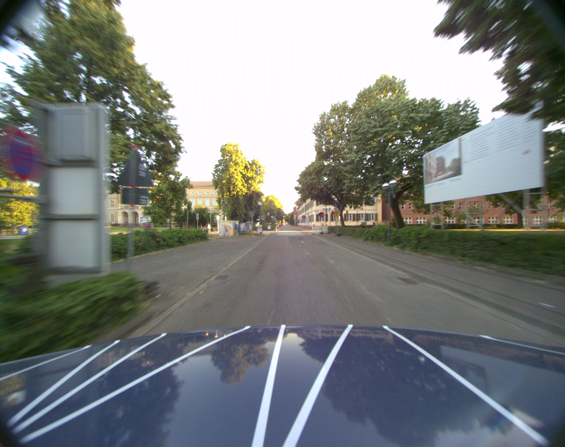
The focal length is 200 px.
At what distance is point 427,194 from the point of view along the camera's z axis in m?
10.3

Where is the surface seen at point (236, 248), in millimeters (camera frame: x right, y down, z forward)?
(-3146, 1537, 13316)

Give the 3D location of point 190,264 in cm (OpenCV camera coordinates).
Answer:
(-380, 158, 809)

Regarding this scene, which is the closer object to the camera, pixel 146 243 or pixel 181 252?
pixel 146 243

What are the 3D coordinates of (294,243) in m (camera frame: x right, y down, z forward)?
(0.89, 1.45, 15.94)

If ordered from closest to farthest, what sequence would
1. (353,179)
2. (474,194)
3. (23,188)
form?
(23,188)
(474,194)
(353,179)

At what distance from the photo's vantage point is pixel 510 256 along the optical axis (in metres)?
5.46

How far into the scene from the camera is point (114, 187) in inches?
144

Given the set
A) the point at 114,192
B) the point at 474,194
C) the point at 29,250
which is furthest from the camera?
the point at 474,194

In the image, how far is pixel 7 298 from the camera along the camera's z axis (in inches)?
73.5

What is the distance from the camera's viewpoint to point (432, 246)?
27.6 feet

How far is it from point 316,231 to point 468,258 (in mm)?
21471

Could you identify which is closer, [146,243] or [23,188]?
[23,188]

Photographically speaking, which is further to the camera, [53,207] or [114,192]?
[114,192]

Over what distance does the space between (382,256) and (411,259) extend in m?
1.15

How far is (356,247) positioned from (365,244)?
1820 mm

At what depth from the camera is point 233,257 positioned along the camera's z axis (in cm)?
993

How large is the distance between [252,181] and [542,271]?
150 ft

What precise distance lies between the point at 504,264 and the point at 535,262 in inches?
24.4

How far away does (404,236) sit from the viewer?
10.2 m

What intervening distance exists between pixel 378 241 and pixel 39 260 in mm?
14256

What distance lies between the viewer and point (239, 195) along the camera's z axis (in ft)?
158

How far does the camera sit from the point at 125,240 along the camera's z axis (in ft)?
12.1
